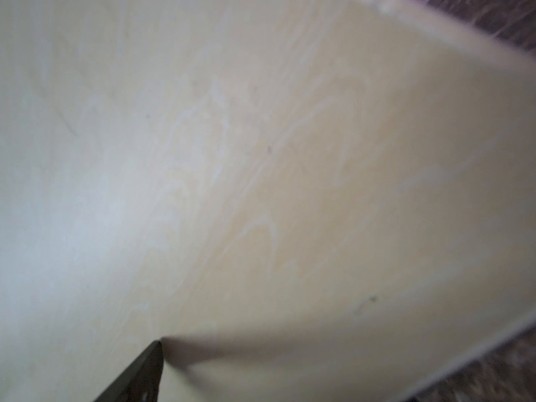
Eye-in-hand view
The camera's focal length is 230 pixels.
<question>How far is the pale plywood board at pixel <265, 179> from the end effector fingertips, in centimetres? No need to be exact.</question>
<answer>7 centimetres, roughly.</answer>
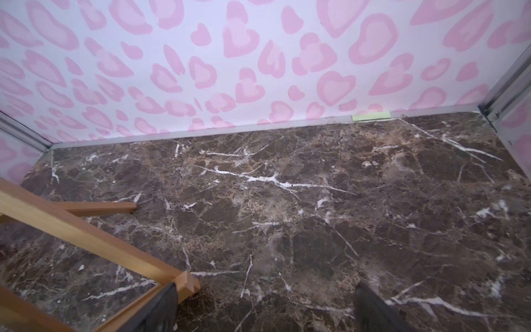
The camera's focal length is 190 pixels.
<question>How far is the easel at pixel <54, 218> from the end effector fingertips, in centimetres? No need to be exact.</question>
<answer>22 centimetres, roughly.</answer>
